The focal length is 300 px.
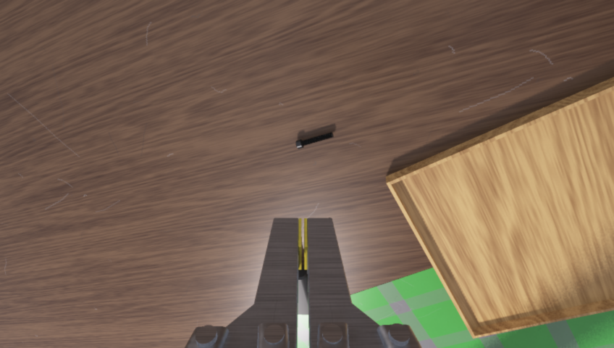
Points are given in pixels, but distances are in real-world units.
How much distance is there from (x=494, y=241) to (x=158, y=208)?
0.27 meters

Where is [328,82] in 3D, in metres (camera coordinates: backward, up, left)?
(-0.196, 0.059, -0.014)

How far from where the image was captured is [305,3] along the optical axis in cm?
17.9

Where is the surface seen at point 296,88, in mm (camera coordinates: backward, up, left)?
(-201, 57, 7)

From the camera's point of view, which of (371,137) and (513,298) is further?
(513,298)

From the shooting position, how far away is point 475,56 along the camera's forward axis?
6.87 inches

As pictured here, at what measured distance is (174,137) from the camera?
0.23 m

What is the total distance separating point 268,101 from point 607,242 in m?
0.25

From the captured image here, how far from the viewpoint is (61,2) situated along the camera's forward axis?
20.6cm

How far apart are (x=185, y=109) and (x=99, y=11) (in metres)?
0.08

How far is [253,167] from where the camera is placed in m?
0.23

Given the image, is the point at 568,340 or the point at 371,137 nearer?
the point at 371,137

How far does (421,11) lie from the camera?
0.558 ft

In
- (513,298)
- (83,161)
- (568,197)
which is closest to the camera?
(568,197)

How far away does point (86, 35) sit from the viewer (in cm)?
21.3

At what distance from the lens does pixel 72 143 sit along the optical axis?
0.26 meters

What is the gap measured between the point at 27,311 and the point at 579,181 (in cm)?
58.5

